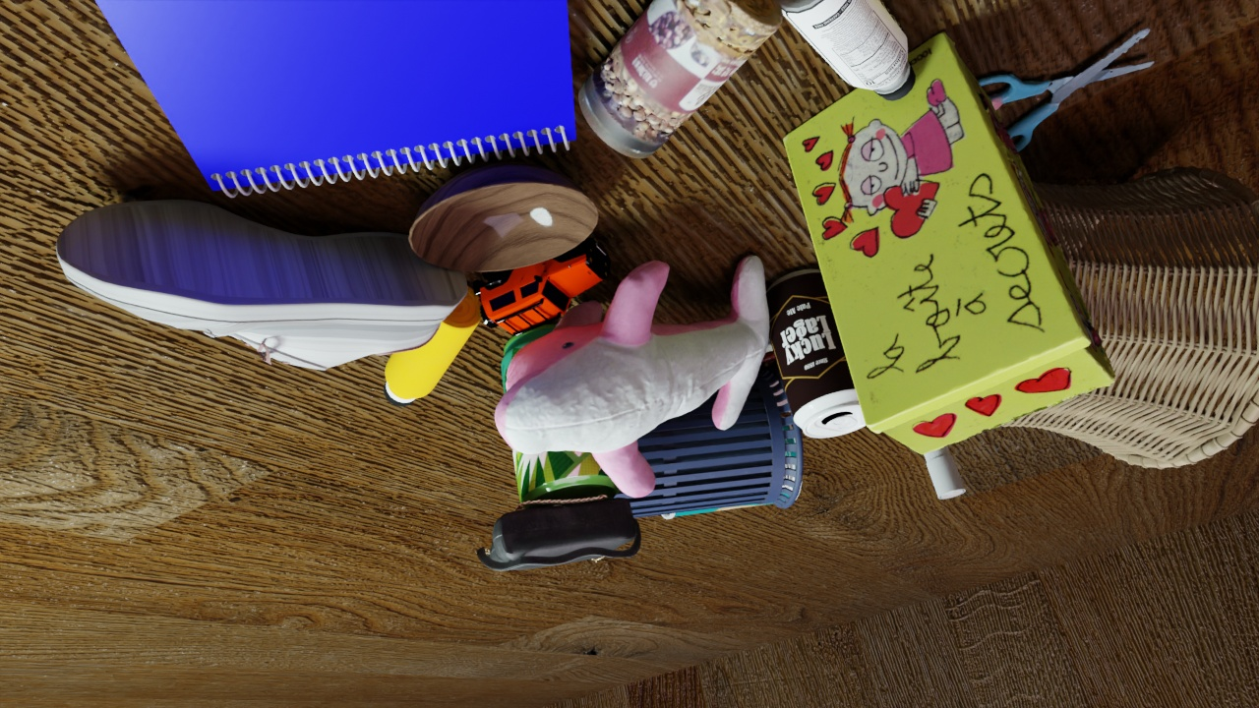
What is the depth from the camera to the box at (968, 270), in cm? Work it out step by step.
Edges: (857, 89), (1001, 425)
Real span across the line of sight: about 21.5 cm
Span in pixels = sqrt((1001 - 857)^2 + (425 - 89)^2) = 366 px
Focal length: about 900 px
Depth = focal length * real span / span in pixels = 900 * 21.5 / 366 = 52.9 cm
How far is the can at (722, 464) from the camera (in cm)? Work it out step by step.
Edges: (644, 452), (802, 452)
Real span across the line of sight: about 17.6 cm
Span in pixels = 802 - 644 = 158 px
Depth = focal length * real span / span in pixels = 900 * 17.6 / 158 = 100.3 cm
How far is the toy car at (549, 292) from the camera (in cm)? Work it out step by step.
Edges: (480, 310), (609, 266)
Real span across the line of sight: about 9.9 cm
Span in pixels = sqrt((609 - 480)^2 + (310 - 266)^2) = 136 px
Depth = focal length * real span / span in pixels = 900 * 9.9 / 136 = 65.5 cm
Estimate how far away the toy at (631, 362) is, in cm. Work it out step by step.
Edges: (524, 456), (761, 260)
Real span across the line of sight: about 23.7 cm
Span in pixels = sqrt((761 - 524)^2 + (456 - 260)^2) = 308 px
Depth = focal length * real span / span in pixels = 900 * 23.7 / 308 = 69.3 cm
